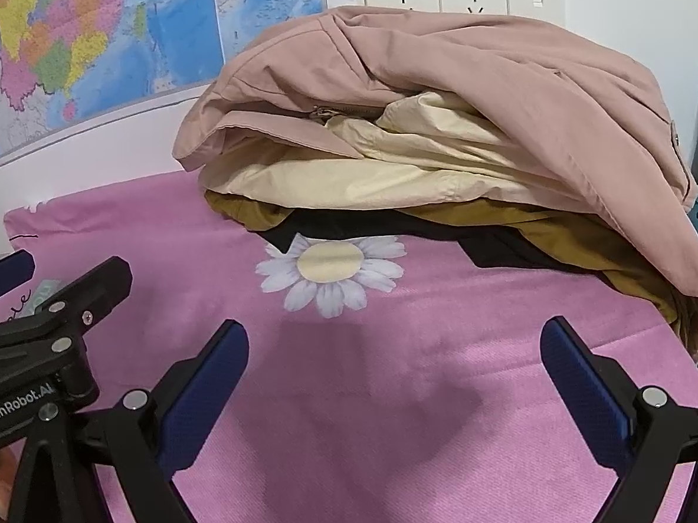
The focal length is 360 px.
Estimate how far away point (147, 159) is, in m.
0.436
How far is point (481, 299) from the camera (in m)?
0.282
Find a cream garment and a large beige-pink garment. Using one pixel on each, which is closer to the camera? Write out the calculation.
Cream garment: at (431, 150), depth ≈ 27.2 cm
Large beige-pink garment: at (575, 102), depth ≈ 22.3 cm
Comparison: 22.3 < 27.2
Answer: large beige-pink garment
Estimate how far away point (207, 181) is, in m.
0.353
